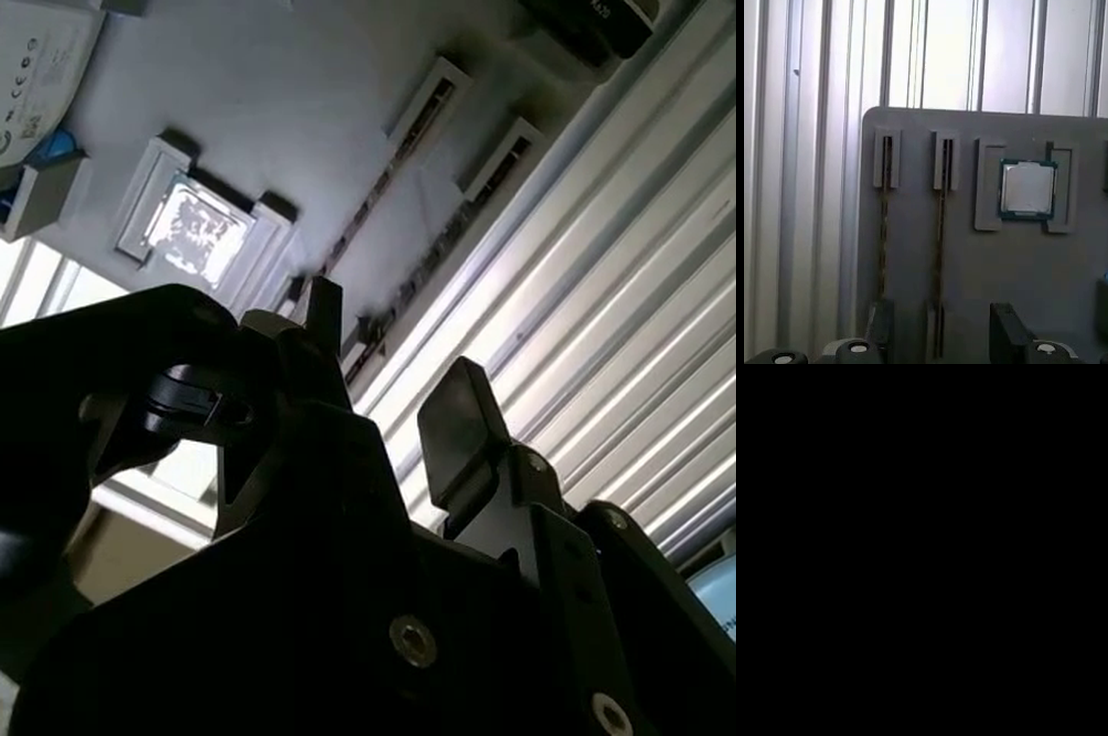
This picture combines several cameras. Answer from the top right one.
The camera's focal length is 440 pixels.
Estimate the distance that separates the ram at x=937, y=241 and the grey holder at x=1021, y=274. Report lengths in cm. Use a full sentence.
The actual distance between the ram at x=937, y=241 and the grey holder at x=1021, y=274 is close to 6.0 cm.
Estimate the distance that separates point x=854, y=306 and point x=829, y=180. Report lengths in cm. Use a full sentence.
The actual distance between point x=854, y=306 and point x=829, y=180 is close to 8.4 cm.
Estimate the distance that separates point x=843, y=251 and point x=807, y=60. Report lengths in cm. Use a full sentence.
The actual distance between point x=843, y=251 and point x=807, y=60 is close to 12.6 cm.
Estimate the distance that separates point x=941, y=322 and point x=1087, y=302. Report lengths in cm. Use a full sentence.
The actual distance between point x=941, y=322 and point x=1087, y=302 is close to 10.0 cm.
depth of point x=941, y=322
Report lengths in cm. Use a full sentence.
The z-distance from the camera to point x=941, y=322 is 27.7 cm.
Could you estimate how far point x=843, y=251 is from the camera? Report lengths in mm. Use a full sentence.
The camera sees point x=843, y=251 at a depth of 285 mm.
